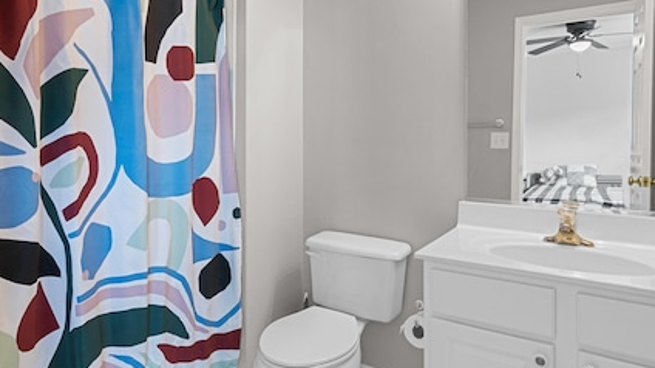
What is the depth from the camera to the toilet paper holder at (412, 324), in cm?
177.2
